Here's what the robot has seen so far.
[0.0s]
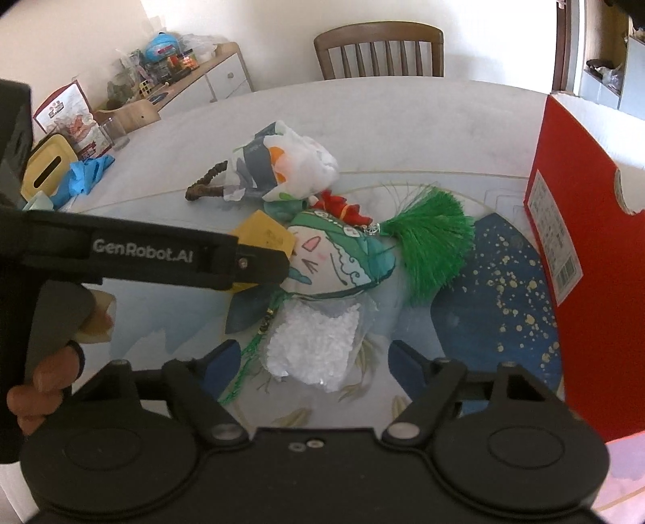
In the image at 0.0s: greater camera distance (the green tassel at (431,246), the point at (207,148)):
the point at (207,148)
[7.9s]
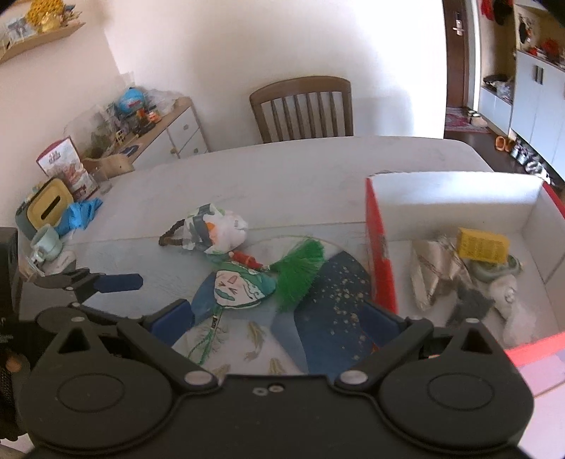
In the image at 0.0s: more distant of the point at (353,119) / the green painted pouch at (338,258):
the point at (353,119)
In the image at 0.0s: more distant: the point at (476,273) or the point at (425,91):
the point at (425,91)
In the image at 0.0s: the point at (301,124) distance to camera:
372 mm
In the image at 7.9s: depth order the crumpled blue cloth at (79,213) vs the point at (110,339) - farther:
the crumpled blue cloth at (79,213)
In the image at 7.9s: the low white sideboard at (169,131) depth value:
983 mm
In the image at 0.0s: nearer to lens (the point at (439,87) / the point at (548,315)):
the point at (548,315)
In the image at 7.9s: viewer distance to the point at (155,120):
1005 mm
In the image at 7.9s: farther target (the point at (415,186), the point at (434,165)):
the point at (434,165)
